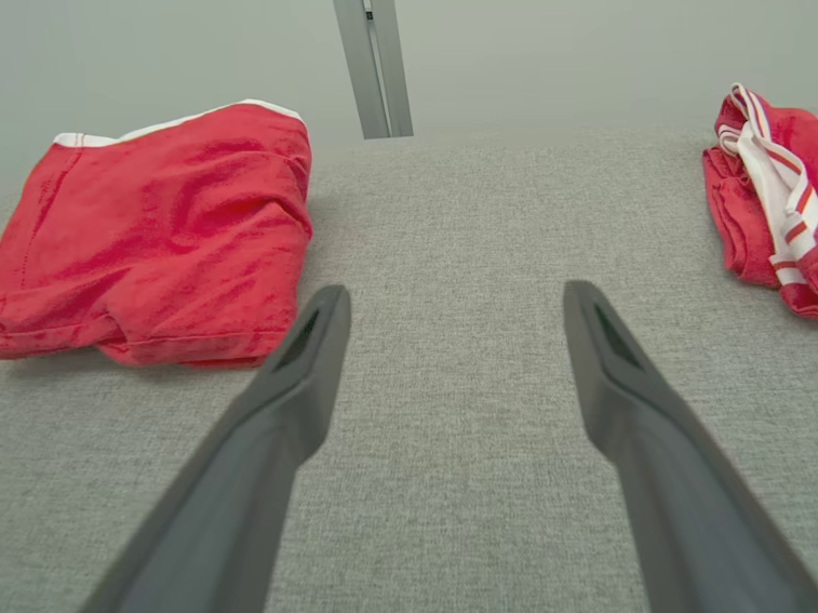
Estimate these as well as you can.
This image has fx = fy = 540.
(1) Is the garment small enough across to fit a 30cm opening? Reply YES or NO.
Solution: YES
